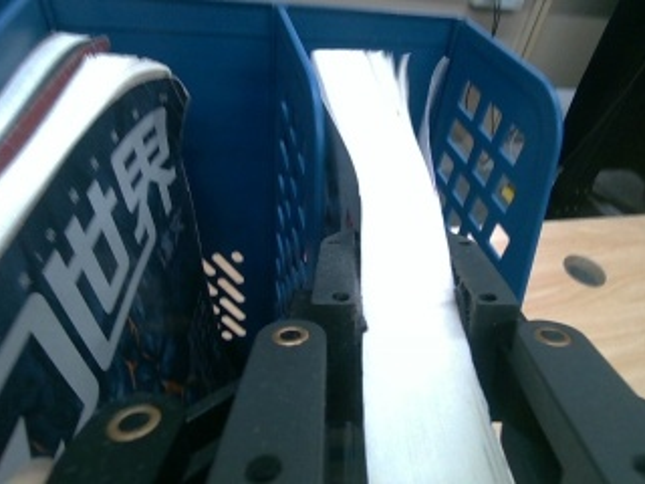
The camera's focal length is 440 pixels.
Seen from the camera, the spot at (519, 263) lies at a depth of 0.166 meters.
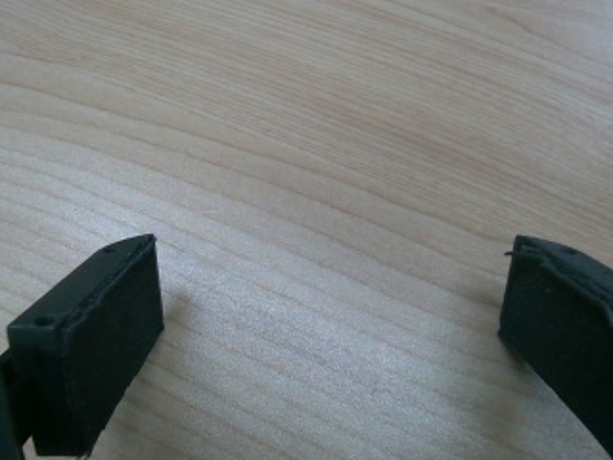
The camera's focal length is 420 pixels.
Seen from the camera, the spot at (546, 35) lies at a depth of 0.152 meters.
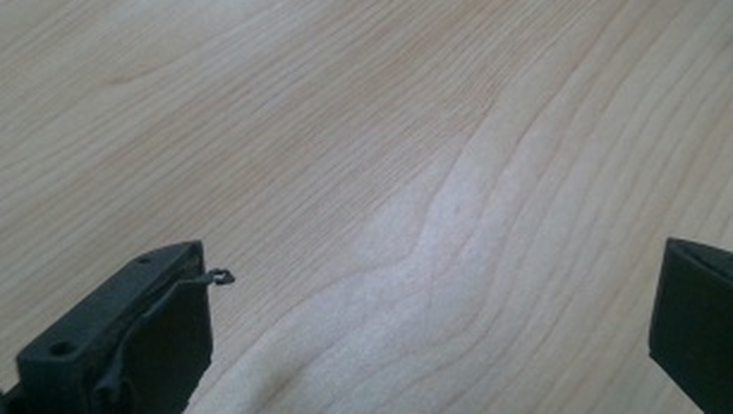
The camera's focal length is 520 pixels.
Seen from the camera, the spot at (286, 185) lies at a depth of 0.153 meters.
